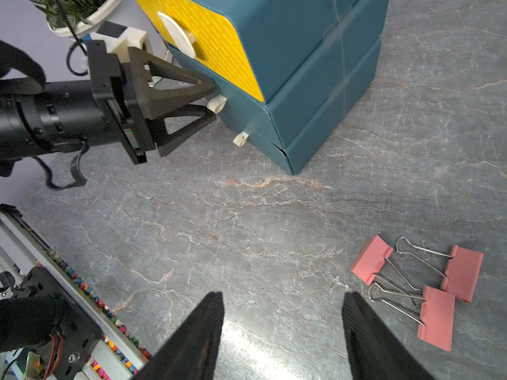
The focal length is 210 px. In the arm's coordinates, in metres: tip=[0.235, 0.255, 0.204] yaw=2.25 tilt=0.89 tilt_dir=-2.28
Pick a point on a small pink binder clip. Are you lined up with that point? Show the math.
Small pink binder clip: pixel (461, 272)
Where the gripper would land, going straight down: (316, 292)
Offset right in the image ≈ 0.159 m
Offset up in the image ≈ 0.021 m
Image right, in the arm's axes = (cos(yaw), sin(yaw)) = (cos(2.25), sin(2.25)) = (-0.628, 0.778)
Image up, in the arm's axes = (-sin(yaw), cos(yaw)) = (-0.778, -0.628)
Move = offset right × image right + offset up × image up = 0.159 × (-0.628, 0.778) + 0.021 × (-0.778, -0.628) = (-0.116, 0.111) m
Target = tip + move = (0.235, 0.255) + (-0.116, 0.111) = (0.119, 0.366) m
Distance to move = √((-0.116)² + 0.111²) = 0.161 m
Lined up (within 0.02 m)? 0.161 ≥ 0.02, so no
